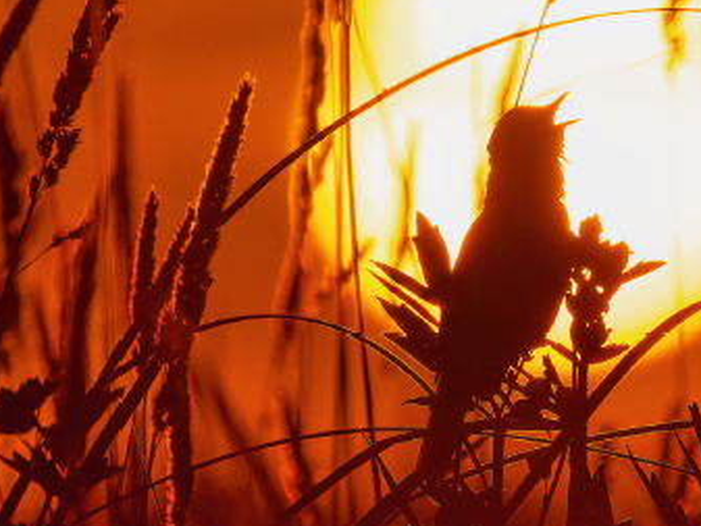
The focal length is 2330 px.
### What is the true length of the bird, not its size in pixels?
12.1cm

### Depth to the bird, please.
69.0cm

